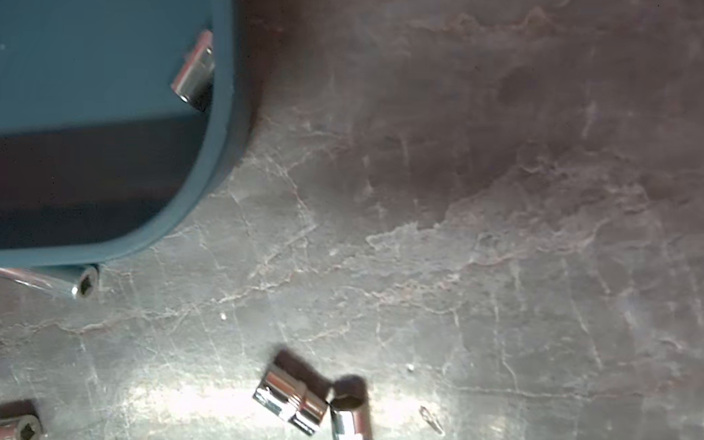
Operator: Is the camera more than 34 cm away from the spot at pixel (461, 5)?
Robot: No.
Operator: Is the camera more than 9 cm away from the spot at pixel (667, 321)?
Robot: Yes.
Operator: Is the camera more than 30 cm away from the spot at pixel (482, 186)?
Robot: No.
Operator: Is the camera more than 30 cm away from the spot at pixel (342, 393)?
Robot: No.
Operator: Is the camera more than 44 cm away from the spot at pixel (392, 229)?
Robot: No.
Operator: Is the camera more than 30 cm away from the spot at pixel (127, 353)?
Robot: No.
